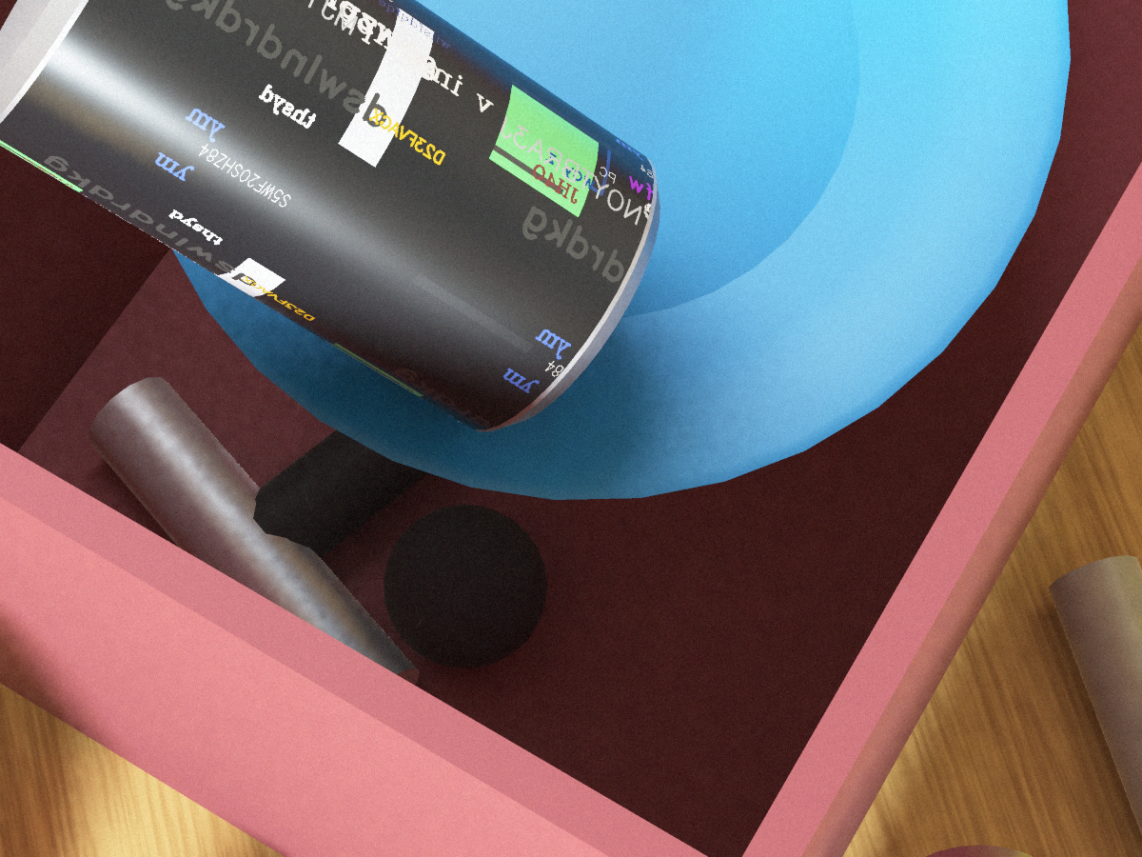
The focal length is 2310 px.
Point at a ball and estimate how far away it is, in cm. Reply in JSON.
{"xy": [465, 586], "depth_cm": 58.3}
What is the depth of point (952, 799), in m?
0.605
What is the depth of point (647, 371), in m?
0.493
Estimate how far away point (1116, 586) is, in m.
0.601
